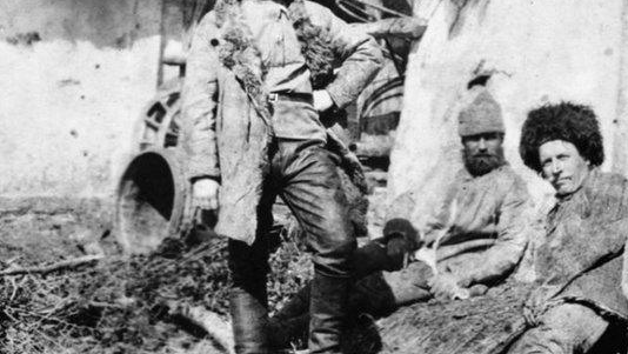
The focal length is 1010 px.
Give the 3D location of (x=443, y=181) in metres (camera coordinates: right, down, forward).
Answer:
(0.81, 0.03, 6.34)

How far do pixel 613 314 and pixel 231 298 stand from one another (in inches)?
61.1

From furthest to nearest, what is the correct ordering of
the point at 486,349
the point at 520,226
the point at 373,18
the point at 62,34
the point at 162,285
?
the point at 62,34 > the point at 373,18 > the point at 162,285 > the point at 520,226 > the point at 486,349

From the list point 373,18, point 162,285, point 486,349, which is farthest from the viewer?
point 373,18

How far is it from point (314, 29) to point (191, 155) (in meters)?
0.75

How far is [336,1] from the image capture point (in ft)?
23.4

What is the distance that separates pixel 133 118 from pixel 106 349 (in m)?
4.50

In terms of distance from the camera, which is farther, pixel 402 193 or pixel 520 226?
pixel 402 193

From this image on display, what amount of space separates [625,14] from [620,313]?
231 cm

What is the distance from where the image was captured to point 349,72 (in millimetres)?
4309

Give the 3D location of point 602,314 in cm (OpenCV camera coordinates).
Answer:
(107, 51, 378)

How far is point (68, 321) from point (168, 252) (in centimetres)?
158

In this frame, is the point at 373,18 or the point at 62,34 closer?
the point at 373,18

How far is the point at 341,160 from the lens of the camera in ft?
14.4

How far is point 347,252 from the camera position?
13.5ft

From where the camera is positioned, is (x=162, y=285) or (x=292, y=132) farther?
(x=162, y=285)

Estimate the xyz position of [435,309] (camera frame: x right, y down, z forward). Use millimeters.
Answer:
(572, 624, 4795)

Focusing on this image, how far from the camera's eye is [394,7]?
23.9ft

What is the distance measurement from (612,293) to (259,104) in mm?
1553

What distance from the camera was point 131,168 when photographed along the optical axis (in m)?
7.89

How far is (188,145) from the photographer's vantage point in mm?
4238

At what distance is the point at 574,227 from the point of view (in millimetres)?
3909

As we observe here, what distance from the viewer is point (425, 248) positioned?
5.52 meters
